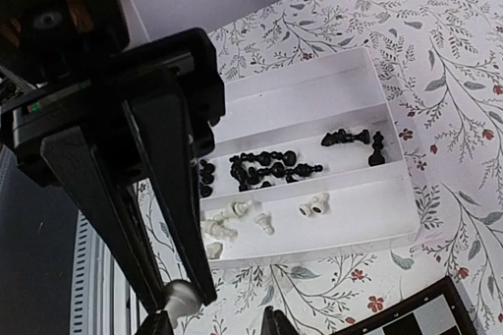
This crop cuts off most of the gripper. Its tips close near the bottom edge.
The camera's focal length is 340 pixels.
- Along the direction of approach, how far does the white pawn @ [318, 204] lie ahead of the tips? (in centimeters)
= 23.2
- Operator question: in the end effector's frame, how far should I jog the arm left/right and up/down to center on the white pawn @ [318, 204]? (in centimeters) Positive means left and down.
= -11.9, 11.2
